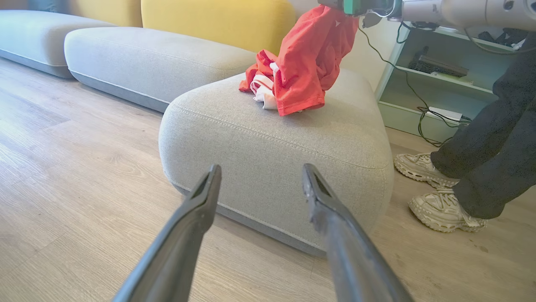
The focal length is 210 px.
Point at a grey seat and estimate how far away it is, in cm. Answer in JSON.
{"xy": [271, 147], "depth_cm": 41.8}
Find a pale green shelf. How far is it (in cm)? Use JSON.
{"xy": [439, 84], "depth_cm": 131.1}
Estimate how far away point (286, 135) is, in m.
0.417
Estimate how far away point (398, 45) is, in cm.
134.8
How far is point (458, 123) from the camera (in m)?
1.304
